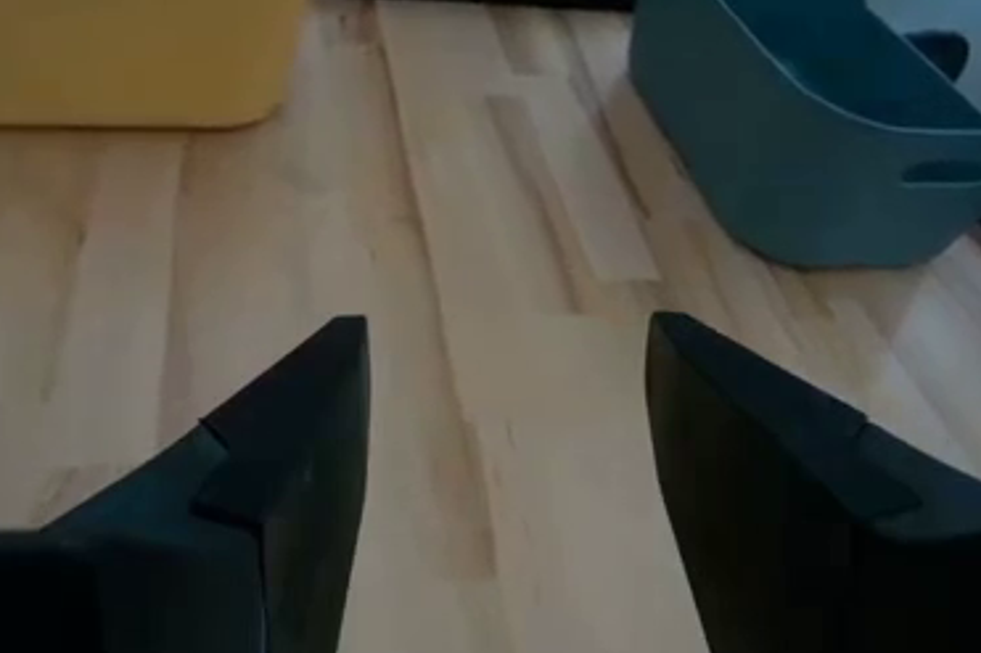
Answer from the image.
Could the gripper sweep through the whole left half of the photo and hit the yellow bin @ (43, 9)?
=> yes
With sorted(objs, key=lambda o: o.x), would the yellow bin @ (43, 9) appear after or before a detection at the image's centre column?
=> before
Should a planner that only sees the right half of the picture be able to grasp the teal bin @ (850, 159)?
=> yes
